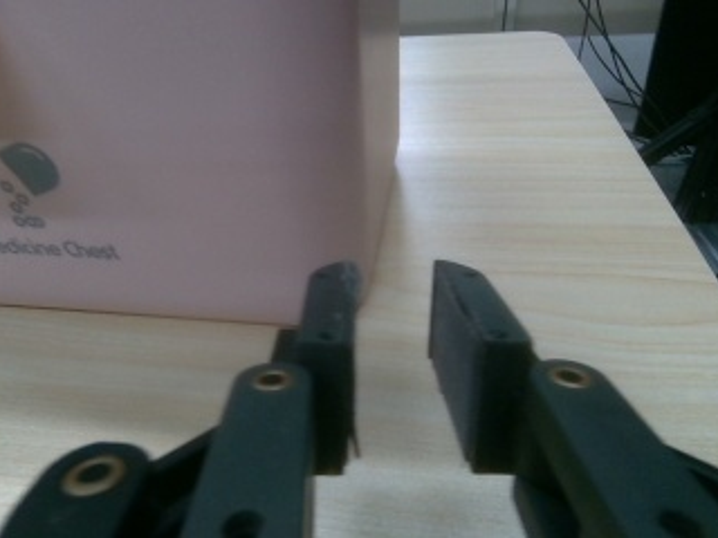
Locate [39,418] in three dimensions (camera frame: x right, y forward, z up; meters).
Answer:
(-0.106, 0.157, -0.049)

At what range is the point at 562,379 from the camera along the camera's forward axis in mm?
70

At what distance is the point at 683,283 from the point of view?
18.0cm

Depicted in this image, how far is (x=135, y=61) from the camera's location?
0.422ft

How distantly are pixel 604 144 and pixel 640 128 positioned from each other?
1.31 m

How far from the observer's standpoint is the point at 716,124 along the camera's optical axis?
41.83 inches

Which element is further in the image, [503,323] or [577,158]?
[577,158]

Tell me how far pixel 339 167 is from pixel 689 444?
0.407 ft

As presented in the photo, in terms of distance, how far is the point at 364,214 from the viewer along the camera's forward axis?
0.16 m

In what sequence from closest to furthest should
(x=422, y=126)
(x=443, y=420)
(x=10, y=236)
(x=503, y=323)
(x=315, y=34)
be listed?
(x=503, y=323)
(x=315, y=34)
(x=443, y=420)
(x=10, y=236)
(x=422, y=126)

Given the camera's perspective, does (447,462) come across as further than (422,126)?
No

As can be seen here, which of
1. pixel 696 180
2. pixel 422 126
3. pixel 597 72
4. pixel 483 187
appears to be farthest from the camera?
pixel 597 72

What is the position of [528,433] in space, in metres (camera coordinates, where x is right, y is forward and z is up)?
(0.025, 0.071, -0.024)

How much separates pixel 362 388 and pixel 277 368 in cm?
9.0

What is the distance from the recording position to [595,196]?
0.742 ft

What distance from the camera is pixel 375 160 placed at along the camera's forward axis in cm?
17.3

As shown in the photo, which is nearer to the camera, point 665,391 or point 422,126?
point 665,391

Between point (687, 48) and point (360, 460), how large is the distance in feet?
4.35

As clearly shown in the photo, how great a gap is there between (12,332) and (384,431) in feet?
0.50

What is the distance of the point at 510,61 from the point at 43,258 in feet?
1.08

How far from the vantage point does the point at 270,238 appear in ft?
0.52

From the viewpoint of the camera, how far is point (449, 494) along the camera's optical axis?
131 mm

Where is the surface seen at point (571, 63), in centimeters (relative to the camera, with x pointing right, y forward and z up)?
(15.0, 34.8, 14.6)
